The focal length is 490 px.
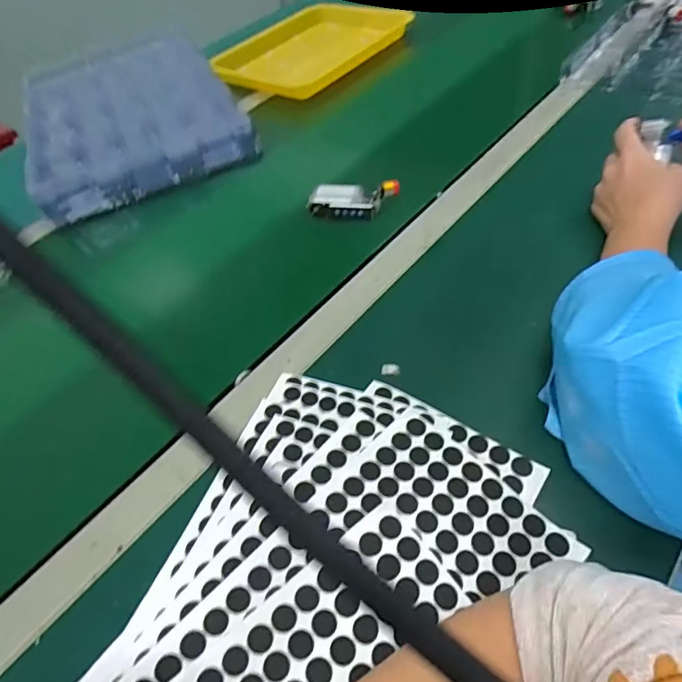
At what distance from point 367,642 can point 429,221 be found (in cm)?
41.4

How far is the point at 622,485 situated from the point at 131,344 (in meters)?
0.805

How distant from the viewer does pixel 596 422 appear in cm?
29.9

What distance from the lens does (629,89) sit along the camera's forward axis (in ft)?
2.191

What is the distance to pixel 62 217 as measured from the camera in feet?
2.105

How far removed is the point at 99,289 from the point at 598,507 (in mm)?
747

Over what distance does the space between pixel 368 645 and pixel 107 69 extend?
99.5cm

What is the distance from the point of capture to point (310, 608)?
289mm

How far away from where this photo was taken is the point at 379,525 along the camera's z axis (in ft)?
1.044

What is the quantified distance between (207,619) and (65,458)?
361 millimetres

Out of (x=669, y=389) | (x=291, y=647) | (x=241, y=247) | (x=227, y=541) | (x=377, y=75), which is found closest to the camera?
(x=669, y=389)

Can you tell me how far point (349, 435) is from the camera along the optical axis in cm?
36.9

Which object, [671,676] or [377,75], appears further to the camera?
[377,75]

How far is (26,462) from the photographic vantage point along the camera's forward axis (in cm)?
51.2

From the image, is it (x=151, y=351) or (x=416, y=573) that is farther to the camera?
(x=151, y=351)

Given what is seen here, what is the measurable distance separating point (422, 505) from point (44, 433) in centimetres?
41.1

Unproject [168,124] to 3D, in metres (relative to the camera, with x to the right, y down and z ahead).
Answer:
(-0.266, -0.334, 0.749)

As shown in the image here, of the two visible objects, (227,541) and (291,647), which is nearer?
(291,647)

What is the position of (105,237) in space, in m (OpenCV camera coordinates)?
(-0.349, -0.154, 0.719)

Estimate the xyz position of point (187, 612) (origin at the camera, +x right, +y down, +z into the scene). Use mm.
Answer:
(-94, 166, 297)

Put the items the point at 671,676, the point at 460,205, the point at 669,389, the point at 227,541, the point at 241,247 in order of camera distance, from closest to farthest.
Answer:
the point at 671,676 → the point at 669,389 → the point at 227,541 → the point at 460,205 → the point at 241,247

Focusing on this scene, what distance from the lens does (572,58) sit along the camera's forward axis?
0.713 meters

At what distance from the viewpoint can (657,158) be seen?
0.462 m
